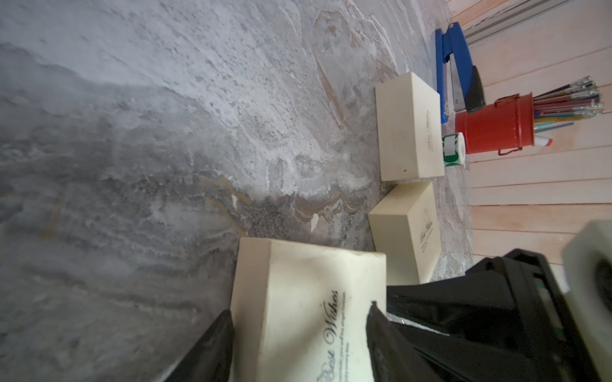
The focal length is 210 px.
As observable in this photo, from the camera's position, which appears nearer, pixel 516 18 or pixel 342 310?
pixel 342 310

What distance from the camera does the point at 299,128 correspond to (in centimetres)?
14.4

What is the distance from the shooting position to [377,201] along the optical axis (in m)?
0.214

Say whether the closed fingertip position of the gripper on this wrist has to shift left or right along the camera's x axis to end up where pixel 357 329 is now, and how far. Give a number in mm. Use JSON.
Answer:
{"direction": "right", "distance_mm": 31}

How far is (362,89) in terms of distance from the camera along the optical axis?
20.0 cm

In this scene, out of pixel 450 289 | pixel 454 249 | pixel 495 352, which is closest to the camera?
pixel 495 352

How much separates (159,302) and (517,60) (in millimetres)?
831

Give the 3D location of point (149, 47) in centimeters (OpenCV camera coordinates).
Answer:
(-6.2, -5.7, 8.8)

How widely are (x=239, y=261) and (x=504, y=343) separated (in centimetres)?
14.5

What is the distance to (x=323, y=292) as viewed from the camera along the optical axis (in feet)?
0.337

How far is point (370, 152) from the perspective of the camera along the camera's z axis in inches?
8.15

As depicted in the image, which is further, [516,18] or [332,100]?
[516,18]

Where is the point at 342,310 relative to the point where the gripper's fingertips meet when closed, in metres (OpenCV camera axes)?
(0.022, 0.005, 0.015)

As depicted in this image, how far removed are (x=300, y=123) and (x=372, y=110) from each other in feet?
0.338

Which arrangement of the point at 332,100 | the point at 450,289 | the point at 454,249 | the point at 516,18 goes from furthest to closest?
the point at 516,18 > the point at 454,249 > the point at 332,100 > the point at 450,289

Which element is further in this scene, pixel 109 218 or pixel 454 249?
pixel 454 249

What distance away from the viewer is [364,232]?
0.196 meters

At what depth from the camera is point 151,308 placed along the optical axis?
8.6 centimetres

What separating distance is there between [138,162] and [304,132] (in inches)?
3.76

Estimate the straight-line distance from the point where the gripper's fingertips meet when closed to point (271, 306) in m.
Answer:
0.018

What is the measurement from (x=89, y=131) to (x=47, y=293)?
0.051 m

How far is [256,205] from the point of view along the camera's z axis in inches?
4.71

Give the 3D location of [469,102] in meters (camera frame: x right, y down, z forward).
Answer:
(0.272, -0.139, 0.343)

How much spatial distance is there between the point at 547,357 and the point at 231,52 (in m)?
0.211

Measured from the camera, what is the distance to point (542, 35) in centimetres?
50.4

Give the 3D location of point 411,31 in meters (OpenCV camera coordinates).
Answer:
(0.153, -0.212, 0.294)

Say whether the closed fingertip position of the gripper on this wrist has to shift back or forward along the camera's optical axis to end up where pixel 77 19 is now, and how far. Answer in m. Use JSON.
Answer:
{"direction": "back", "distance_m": 0.021}
